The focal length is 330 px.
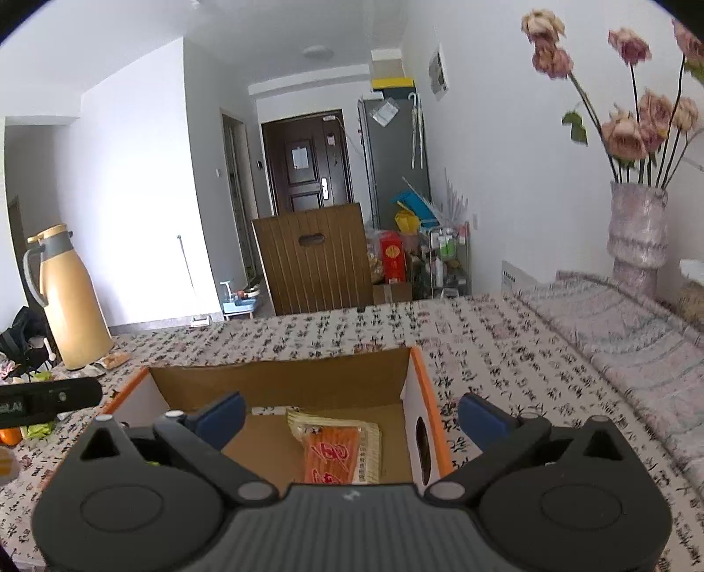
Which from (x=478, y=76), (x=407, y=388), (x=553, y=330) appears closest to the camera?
(x=407, y=388)

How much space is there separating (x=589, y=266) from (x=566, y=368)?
0.610 metres

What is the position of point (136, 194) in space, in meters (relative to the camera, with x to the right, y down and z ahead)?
(-1.937, -1.103, 2.311)

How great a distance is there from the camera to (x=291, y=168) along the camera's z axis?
4301 millimetres

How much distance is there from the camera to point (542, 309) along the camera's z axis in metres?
0.496

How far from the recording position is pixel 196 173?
236.2 cm

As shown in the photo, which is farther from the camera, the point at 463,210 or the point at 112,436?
the point at 463,210

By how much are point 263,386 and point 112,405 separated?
177 millimetres

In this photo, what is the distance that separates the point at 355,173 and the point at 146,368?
4496mm

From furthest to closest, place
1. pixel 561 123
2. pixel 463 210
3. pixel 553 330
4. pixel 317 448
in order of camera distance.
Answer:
pixel 463 210 > pixel 561 123 > pixel 553 330 > pixel 317 448

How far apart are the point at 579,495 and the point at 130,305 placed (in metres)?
3.522

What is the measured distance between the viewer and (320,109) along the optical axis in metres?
3.905

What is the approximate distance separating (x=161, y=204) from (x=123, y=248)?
62.1cm

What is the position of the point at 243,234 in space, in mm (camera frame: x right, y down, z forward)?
(-1246, -938, 3488)

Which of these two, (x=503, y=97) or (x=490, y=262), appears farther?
(x=490, y=262)

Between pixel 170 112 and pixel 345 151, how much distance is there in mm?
2653

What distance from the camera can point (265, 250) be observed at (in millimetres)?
1088

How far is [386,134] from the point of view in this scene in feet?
8.519

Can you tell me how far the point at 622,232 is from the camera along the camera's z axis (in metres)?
0.421

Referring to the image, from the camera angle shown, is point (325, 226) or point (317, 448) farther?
point (325, 226)

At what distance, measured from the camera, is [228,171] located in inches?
119.94

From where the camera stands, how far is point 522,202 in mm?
1121

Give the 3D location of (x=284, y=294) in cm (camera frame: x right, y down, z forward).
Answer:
(-24.1, -8.1, 113.8)
